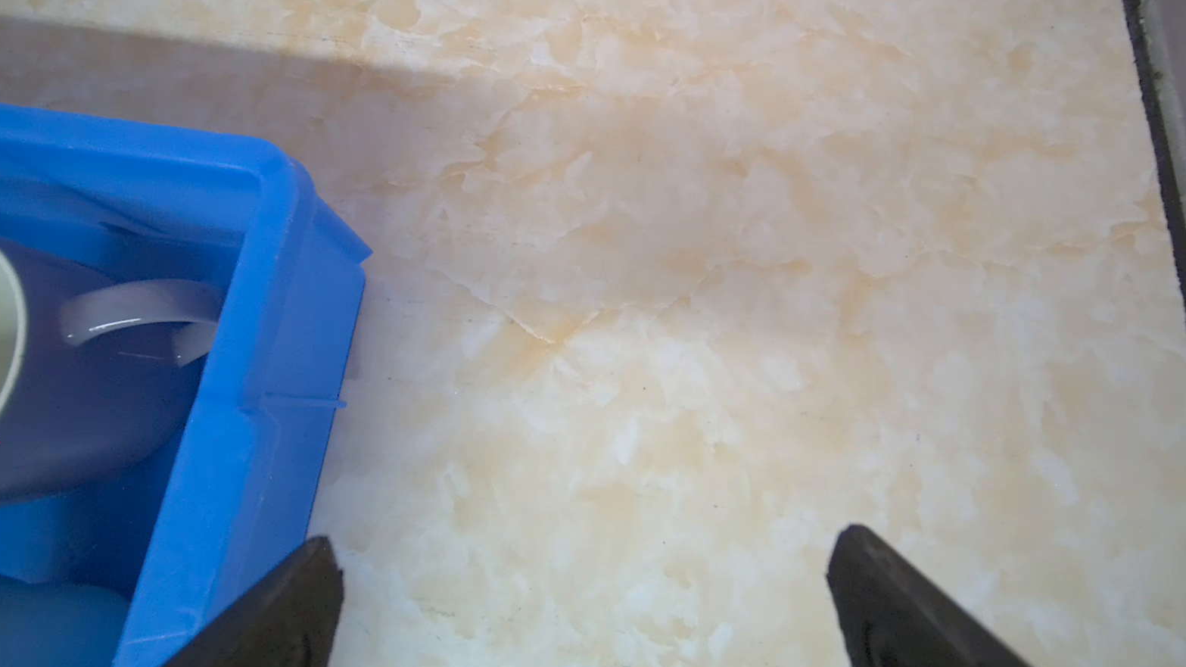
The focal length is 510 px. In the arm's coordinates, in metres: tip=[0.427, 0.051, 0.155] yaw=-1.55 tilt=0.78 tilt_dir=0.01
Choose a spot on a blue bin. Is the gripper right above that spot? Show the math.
Blue bin: pixel (139, 200)
Spot straight below the gripper: (577, 492)
Offset right in the image ≈ -0.172 m
Offset up in the image ≈ 0.104 m
Image right, in the arm's axes = (cos(yaw), sin(yaw)) = (cos(-1.55), sin(-1.55)) = (0.021, -1.000)
Image up, in the arm's axes = (-sin(yaw), cos(yaw)) = (1.000, 0.021)
Move = offset right × image right + offset up × image up = -0.172 × (0.021, -1.000) + 0.104 × (1.000, 0.021) = (0.100, 0.174) m
New position = tip + move = (0.427, 0.051) + (0.100, 0.174) = (0.527, 0.225) m
Distance to move = √(0.100² + 0.174²) = 0.201 m
Lined up (within 0.02 m)? 0.201 ≥ 0.02, so no
